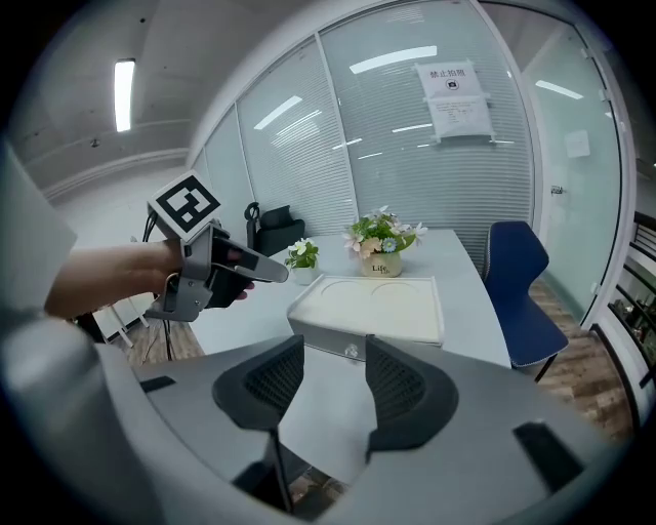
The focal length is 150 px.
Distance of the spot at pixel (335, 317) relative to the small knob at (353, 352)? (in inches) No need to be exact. Approx. 2 in.
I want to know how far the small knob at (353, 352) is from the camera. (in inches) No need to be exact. Approx. 8 in.
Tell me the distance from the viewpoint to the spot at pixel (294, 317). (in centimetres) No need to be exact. Approx. 25 cm.
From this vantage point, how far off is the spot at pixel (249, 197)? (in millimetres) Approx. 1519 mm.
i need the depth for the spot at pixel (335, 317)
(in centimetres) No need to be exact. Approx. 23 cm.
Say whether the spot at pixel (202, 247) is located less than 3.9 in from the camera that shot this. Nope.
